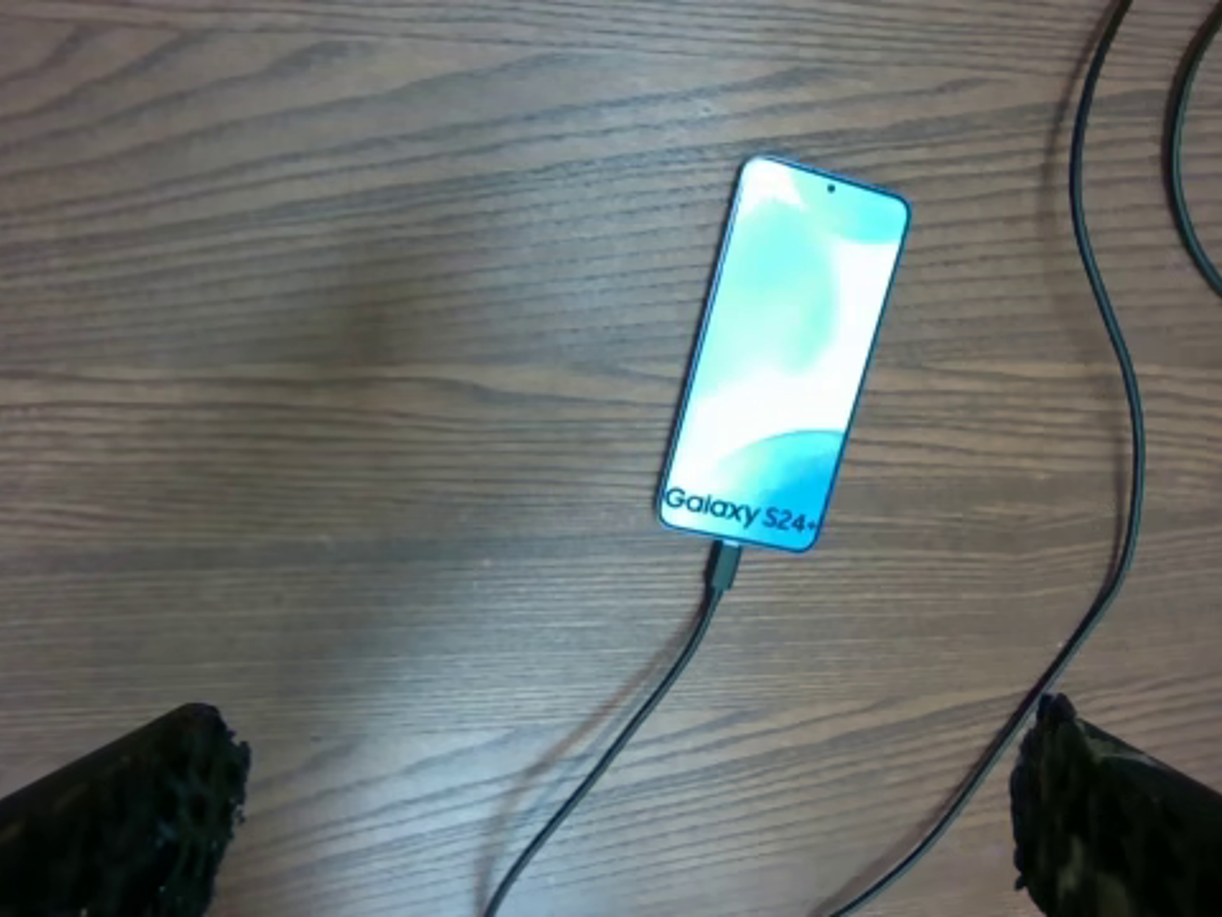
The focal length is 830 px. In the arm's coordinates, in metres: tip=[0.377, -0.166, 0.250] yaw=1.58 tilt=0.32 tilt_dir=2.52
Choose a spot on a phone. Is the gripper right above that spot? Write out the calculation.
Phone: at (815, 240)
Going straight down, the gripper lands at: (516, 420)
Error right in the picture ≈ 0.123 m
Error up in the picture ≈ 0.074 m
Picture right, in the arm's axes = (cos(yaw), sin(yaw)) = (cos(1.58), sin(1.58)) = (-0.009, 1.000)
Picture up, in the arm's axes = (-sin(yaw), cos(yaw)) = (-1.000, -0.009)
Move = error right × picture right + error up × picture up = 0.123 × (-0.009, 1.000) + 0.074 × (-1.000, -0.009) = (-0.075, 0.122) m
Goal = tip + move = (0.377, -0.166) + (-0.075, 0.122) = (0.302, -0.044) m
Distance to move = √((-0.075)² + 0.122²) = 0.143 m
Lined up (within 0.02 m)? 0.143 ≥ 0.02, so no
